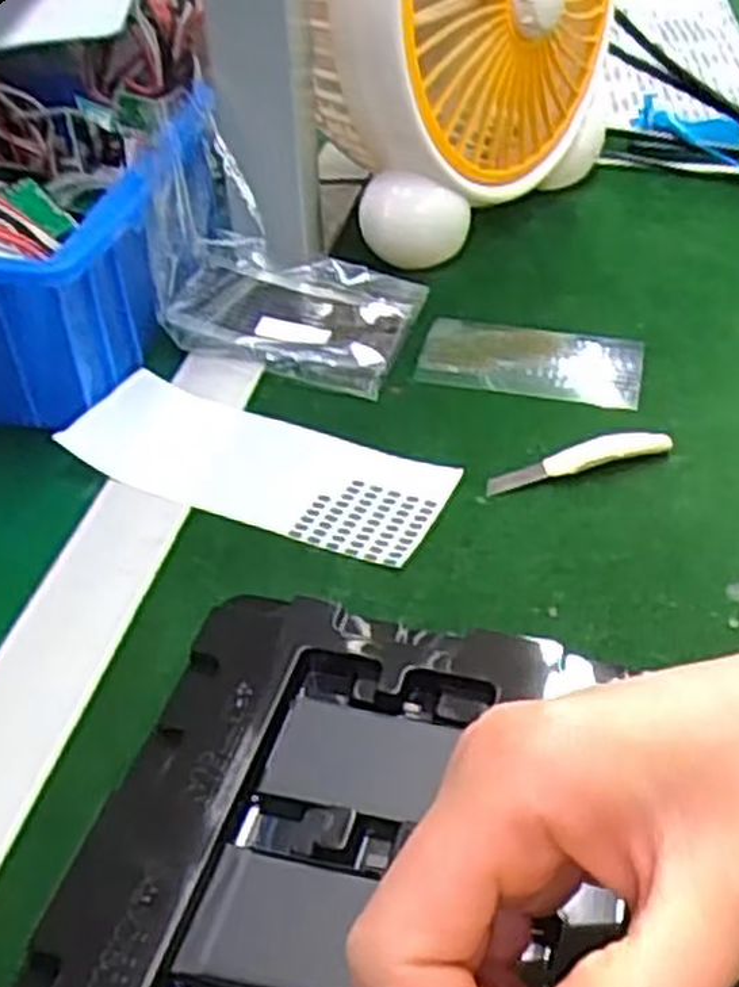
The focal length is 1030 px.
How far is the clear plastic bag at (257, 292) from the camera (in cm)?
49.3
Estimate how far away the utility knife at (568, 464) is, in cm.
45.1
